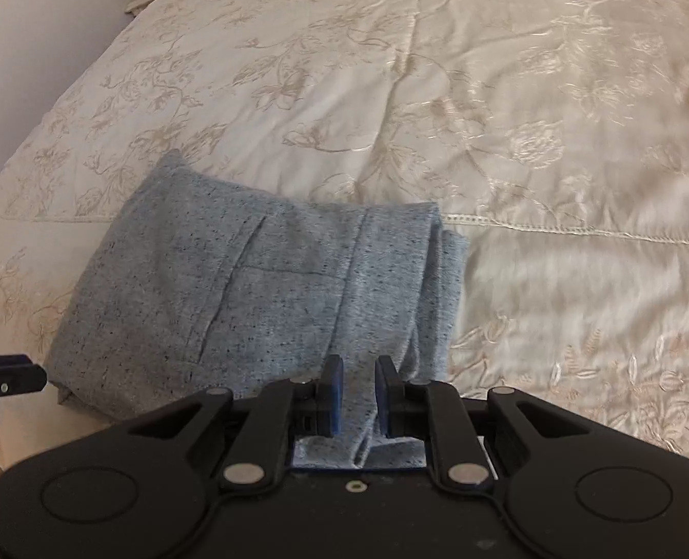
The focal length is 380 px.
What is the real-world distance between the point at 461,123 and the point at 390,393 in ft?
0.859

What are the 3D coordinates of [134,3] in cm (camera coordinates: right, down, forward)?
(-103.8, -132.9, 128.3)

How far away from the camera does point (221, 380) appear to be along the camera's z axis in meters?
0.189

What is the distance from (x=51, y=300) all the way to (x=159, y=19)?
0.743m

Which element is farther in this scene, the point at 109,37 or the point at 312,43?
the point at 109,37

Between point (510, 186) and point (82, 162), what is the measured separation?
1.802 ft

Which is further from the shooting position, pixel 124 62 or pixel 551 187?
pixel 124 62

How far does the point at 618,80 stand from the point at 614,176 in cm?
14.4

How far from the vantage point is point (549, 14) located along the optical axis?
1.117 feet

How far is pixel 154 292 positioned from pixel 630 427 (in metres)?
0.308

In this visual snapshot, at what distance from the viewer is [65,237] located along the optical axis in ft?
1.217

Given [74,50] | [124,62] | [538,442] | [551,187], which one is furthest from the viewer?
[74,50]

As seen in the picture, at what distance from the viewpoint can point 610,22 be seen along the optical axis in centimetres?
31.4

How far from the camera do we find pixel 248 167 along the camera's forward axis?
0.326 m

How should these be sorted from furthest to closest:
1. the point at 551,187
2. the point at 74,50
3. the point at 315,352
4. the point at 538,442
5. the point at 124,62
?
the point at 74,50 → the point at 124,62 → the point at 551,187 → the point at 315,352 → the point at 538,442

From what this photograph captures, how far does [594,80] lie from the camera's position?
281 mm

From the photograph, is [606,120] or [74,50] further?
[74,50]

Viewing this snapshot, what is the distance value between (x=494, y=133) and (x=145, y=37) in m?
0.763

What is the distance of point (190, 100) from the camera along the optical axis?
0.417 meters

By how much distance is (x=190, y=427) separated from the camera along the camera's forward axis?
6.9 centimetres

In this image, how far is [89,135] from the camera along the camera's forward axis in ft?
1.563

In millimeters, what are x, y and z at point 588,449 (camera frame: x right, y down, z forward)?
(45, 32, 55)

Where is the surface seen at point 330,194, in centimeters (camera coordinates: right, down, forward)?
(-1.1, -6.4, 28.6)
